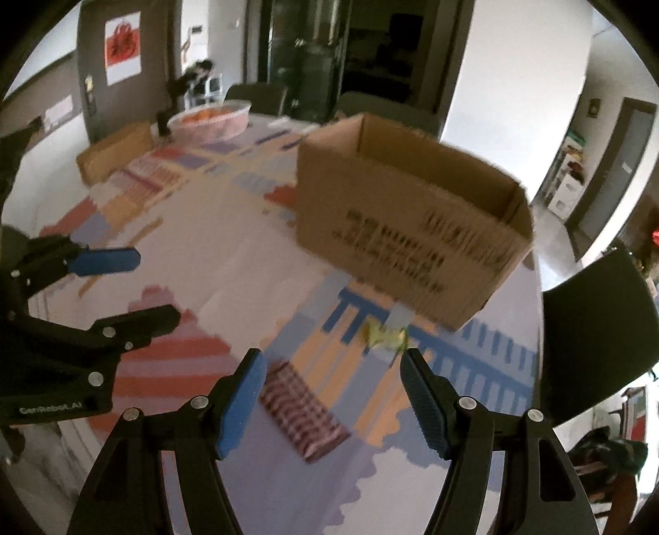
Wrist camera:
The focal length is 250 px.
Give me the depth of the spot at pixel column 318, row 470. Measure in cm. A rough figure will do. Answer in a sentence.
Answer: I'd say 17cm.
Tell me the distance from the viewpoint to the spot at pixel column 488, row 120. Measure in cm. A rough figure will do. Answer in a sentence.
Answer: The spot at pixel column 488, row 120 sits about 89cm away.
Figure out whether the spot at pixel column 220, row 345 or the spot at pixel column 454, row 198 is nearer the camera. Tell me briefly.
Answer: Should be the spot at pixel column 454, row 198.
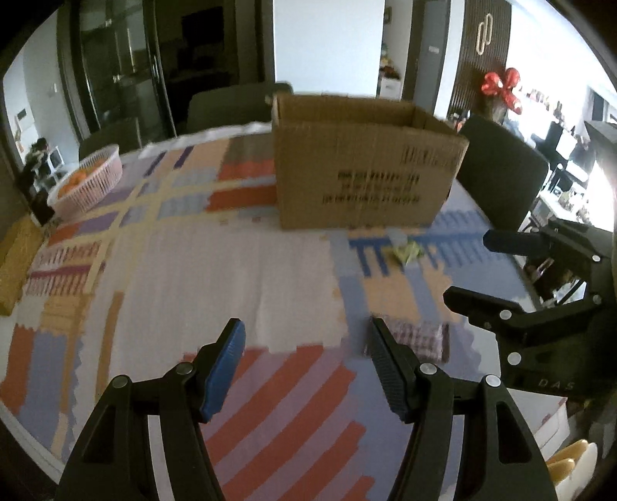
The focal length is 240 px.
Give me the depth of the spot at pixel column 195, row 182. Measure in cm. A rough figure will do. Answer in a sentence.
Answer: I'd say 40cm.
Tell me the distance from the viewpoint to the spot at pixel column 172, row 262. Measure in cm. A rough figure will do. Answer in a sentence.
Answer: The spot at pixel column 172, row 262 sits about 28cm away.
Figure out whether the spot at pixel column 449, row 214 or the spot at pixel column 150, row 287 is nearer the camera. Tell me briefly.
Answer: Should be the spot at pixel column 150, row 287.
